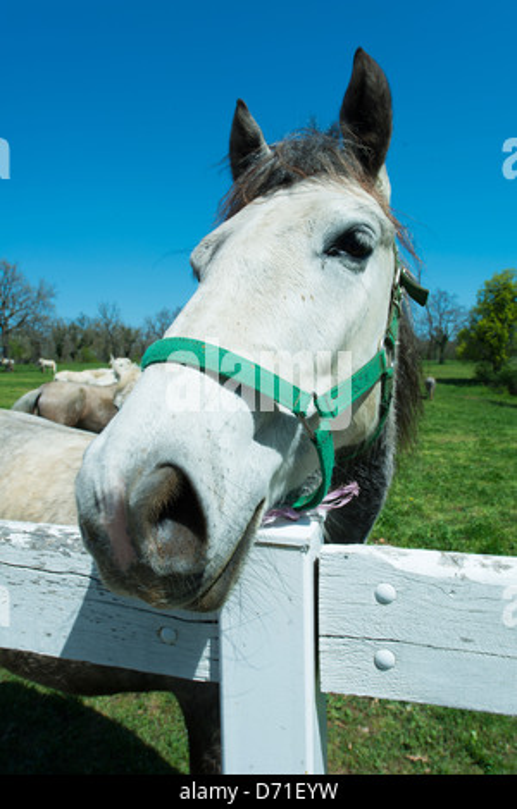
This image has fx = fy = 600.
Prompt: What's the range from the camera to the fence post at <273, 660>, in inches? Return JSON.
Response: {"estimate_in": 23.5}

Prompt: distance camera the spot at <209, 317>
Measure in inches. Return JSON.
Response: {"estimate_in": 26.9}

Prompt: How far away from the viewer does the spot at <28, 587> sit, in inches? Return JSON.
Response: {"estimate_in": 28.8}

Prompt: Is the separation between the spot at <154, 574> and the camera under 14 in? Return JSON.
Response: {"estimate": false}

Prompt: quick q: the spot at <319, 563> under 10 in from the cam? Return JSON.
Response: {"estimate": false}

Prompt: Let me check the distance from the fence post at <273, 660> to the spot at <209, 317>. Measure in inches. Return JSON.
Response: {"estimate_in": 14.6}

